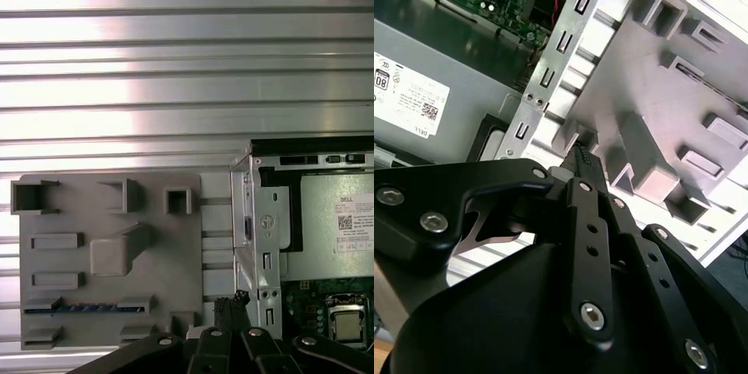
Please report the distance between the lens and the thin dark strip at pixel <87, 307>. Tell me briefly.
36.4 centimeters.
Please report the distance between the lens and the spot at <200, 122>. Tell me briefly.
38.2 centimeters.
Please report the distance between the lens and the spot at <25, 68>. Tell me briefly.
39.7 centimeters.
